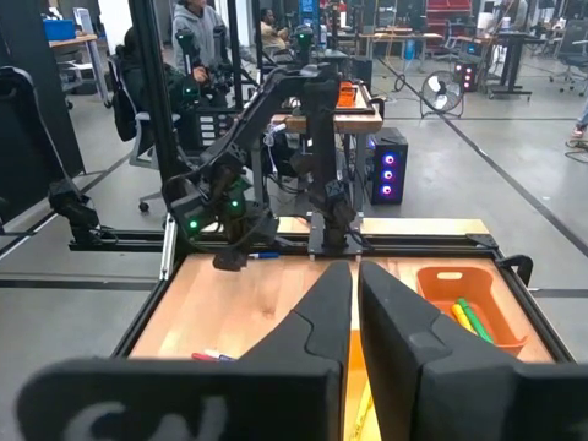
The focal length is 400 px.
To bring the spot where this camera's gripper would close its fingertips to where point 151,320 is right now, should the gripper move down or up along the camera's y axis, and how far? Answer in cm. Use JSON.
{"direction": "down", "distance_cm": 16.3}

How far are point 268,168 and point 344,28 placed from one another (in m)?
2.907

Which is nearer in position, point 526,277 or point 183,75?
point 526,277

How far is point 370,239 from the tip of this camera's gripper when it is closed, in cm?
84.3

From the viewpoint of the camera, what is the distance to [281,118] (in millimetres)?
2043

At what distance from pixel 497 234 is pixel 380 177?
837 millimetres

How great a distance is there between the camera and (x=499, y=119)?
4626mm

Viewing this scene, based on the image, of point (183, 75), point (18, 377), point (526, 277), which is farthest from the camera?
point (183, 75)

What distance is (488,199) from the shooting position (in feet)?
9.241

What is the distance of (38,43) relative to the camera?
287.2 centimetres

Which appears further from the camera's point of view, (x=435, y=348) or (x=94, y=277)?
(x=94, y=277)

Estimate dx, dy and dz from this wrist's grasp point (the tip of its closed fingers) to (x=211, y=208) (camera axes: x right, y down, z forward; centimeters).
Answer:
(-16.8, -4.0, 64.0)

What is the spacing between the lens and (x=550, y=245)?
226.2 centimetres

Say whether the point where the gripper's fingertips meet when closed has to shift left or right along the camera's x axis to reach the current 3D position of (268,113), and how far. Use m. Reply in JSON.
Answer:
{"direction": "left", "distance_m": 0.060}

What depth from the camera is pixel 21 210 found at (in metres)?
2.836

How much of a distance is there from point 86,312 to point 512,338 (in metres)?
1.955

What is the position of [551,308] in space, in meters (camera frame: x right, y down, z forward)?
(1.220, 0.414, 1.805)

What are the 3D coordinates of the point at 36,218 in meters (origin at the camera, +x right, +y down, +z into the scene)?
(-1.809, -0.014, 2.890)

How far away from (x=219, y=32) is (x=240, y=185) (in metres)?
2.091

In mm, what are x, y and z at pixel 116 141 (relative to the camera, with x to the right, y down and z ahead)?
(-1806, -812, 4179)

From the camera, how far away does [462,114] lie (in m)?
4.730

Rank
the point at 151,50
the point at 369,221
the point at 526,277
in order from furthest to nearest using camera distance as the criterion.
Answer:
the point at 369,221 > the point at 526,277 > the point at 151,50

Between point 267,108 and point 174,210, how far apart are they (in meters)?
0.244

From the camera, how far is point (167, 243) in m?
0.865

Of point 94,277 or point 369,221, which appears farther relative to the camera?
point 94,277

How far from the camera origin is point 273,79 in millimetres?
707

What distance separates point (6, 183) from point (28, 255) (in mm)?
567
